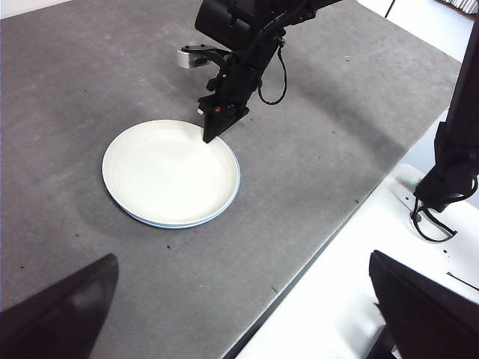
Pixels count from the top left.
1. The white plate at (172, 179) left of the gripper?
Yes
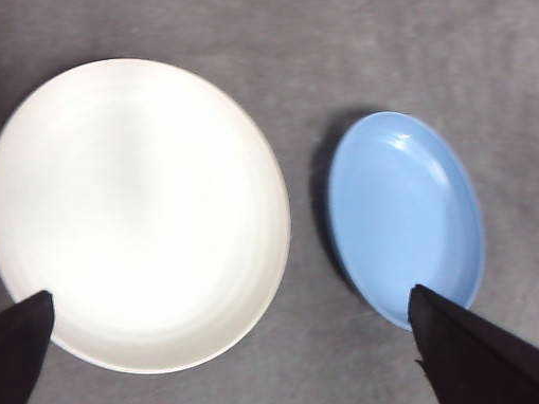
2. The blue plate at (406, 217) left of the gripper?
No
